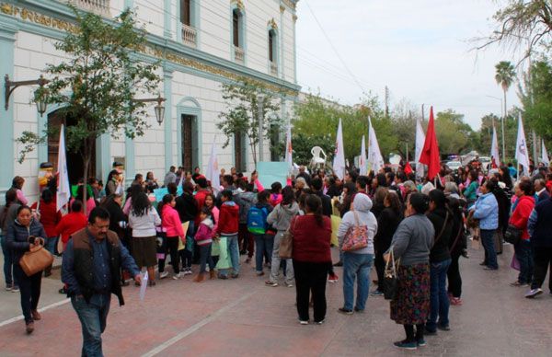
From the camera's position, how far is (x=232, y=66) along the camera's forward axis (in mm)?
23391

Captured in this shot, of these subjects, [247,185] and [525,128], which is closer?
[247,185]

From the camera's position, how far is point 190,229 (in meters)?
10.8

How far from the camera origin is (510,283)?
30.7 ft

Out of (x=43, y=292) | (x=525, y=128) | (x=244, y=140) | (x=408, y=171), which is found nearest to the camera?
(x=43, y=292)

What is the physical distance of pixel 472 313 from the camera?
7.66 m

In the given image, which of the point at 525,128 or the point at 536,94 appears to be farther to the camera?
the point at 525,128

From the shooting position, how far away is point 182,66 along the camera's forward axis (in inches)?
787

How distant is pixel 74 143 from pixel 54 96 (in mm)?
1275

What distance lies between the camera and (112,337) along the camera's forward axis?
22.2 ft

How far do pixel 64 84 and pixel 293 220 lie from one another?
5.58 meters

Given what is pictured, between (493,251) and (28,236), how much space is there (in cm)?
809

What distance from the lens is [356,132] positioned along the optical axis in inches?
1225

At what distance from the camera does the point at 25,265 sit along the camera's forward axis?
6.72m

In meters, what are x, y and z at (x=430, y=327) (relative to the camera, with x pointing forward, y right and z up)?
(6.71, 1.85, -1.79)

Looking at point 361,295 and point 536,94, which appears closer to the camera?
point 361,295

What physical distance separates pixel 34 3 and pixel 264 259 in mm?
8115

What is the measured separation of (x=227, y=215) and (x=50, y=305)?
3357mm

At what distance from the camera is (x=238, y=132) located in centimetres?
2469

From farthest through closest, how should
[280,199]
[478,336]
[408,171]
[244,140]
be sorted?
[244,140]
[408,171]
[280,199]
[478,336]

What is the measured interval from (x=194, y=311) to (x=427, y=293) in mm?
3387

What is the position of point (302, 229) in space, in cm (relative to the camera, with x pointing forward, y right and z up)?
(724, 34, -66)

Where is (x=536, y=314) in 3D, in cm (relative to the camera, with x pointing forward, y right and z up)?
(752, 351, -183)
